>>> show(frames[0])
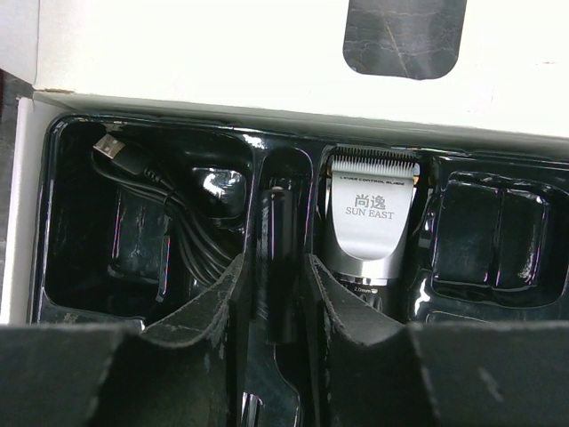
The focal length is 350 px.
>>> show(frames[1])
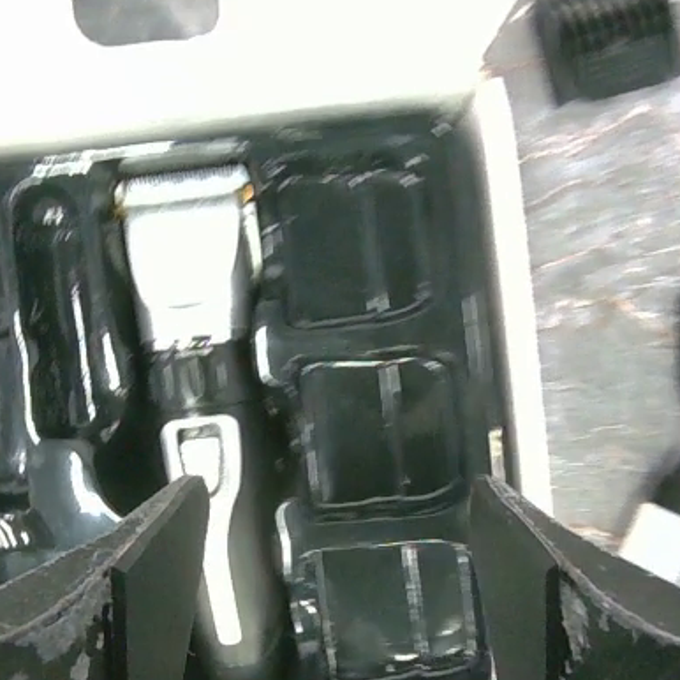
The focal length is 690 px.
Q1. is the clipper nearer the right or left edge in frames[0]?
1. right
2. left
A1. 1. right

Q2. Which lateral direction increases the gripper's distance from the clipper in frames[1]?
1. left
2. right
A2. 2. right

